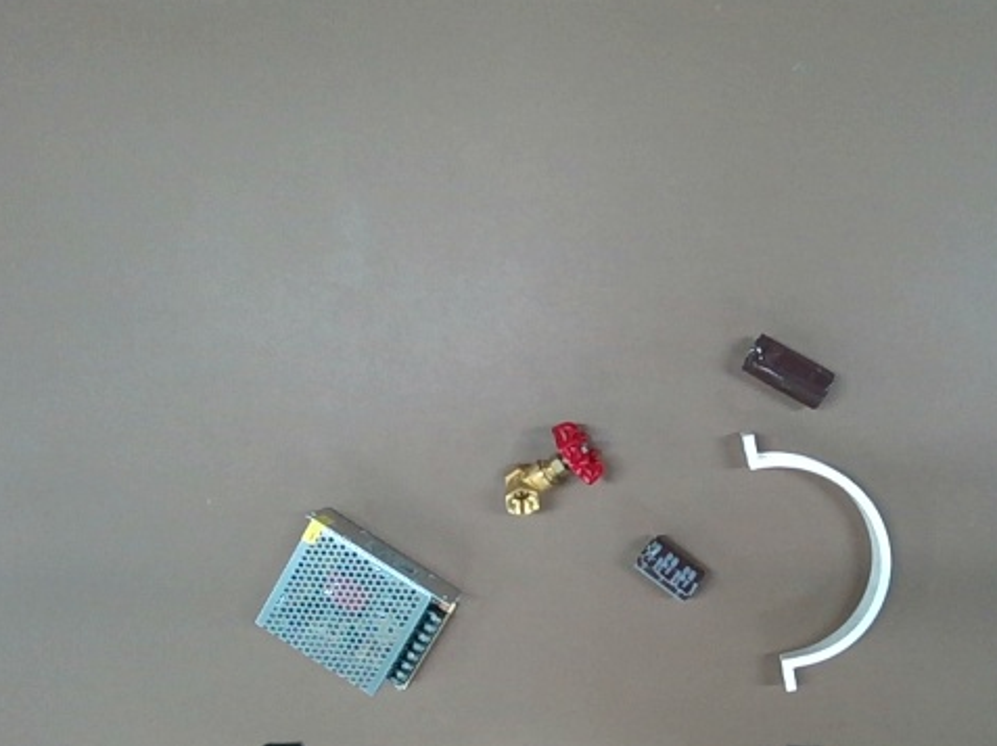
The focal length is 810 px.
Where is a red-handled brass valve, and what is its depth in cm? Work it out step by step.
Position in the image: (577, 456)
Endpoints: (506, 488), (590, 446)
Size in the image = √((590 - 506)² + (488 - 446)²) = 94 px
Real size ≈ 7.3 cm
Distance from the camera = focal length · real size / size in the image = 810 · 7.3 / 94 = 62.9 cm
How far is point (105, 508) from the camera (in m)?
0.667
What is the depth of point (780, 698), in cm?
63.9
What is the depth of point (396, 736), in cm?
67.3
